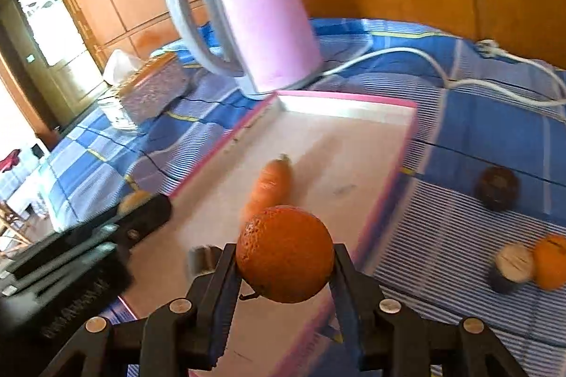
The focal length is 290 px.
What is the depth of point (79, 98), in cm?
312.8
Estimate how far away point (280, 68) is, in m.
0.38
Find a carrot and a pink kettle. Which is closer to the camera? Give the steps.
Carrot: at (270, 190), depth ≈ 24.0 cm
Pink kettle: at (257, 14), depth ≈ 33.2 cm
Comparison: 24.0 < 33.2
Closer: carrot
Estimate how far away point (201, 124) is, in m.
0.43
